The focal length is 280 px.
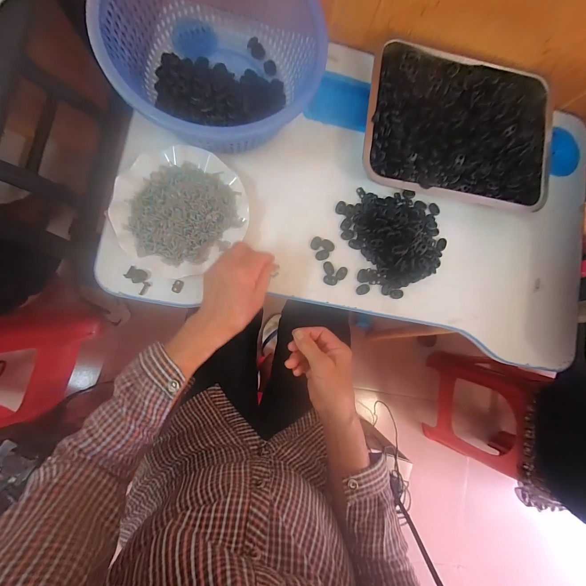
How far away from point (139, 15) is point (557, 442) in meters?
1.138

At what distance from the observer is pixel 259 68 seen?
1.481 ft

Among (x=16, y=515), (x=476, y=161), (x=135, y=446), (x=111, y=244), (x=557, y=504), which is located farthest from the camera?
(x=557, y=504)

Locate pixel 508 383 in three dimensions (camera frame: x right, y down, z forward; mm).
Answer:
(606, 256, 787)

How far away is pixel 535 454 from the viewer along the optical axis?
700 millimetres

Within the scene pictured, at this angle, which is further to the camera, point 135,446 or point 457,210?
point 457,210

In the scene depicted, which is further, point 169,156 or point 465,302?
point 465,302

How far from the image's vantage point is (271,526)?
288mm

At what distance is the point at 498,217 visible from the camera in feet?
1.538

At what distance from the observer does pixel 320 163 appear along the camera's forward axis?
46.1 cm

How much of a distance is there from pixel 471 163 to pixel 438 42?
0.667 ft

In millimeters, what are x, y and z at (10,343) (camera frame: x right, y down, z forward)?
(-695, 123, 688)

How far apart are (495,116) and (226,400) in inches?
24.87

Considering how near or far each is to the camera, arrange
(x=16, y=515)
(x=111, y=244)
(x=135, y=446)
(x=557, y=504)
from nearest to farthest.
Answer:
(x=16, y=515) → (x=135, y=446) → (x=111, y=244) → (x=557, y=504)

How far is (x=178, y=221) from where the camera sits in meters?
0.384

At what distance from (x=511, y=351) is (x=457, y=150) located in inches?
13.70

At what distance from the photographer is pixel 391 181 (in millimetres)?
427

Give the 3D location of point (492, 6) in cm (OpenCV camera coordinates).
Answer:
(28.2, -40.5, 39.6)

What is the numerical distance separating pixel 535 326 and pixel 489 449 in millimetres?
927

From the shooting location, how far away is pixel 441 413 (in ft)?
3.287

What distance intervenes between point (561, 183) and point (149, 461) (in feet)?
2.748

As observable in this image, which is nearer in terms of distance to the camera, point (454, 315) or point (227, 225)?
point (227, 225)

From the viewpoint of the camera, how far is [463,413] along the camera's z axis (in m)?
1.226
